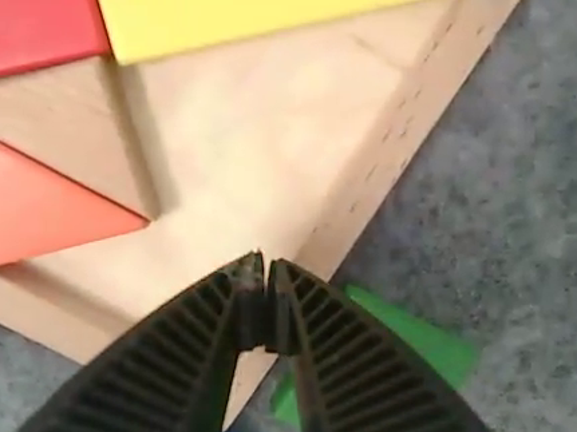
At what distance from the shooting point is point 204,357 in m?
0.099

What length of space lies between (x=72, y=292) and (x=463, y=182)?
0.301ft

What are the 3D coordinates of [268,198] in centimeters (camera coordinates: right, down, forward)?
(-0.4, -0.4, 13.6)

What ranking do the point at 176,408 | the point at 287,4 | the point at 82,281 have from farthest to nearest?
1. the point at 82,281
2. the point at 287,4
3. the point at 176,408

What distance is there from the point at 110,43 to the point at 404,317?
3.46 inches

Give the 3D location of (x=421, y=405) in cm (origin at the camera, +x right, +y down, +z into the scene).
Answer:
(1.9, 2.7, 8.9)

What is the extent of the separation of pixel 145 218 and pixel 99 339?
1.18 inches

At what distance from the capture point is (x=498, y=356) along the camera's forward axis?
15.3 cm

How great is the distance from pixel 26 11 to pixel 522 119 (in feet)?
0.347

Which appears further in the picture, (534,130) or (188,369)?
(534,130)

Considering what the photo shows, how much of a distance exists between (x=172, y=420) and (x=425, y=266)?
77 mm

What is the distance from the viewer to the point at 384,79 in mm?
128

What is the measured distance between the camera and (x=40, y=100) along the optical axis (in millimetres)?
119

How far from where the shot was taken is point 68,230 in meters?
0.127

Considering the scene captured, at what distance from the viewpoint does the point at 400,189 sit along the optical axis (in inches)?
5.50

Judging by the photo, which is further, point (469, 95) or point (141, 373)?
point (469, 95)

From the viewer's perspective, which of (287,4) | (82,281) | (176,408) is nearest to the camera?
(176,408)

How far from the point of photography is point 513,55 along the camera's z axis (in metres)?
0.131

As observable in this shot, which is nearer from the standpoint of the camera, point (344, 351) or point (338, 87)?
point (344, 351)

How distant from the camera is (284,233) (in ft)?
0.453

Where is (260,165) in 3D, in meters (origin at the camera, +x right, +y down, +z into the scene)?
(-0.006, -0.011, 0.134)

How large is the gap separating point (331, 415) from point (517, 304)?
78 mm

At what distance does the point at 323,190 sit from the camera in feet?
0.444
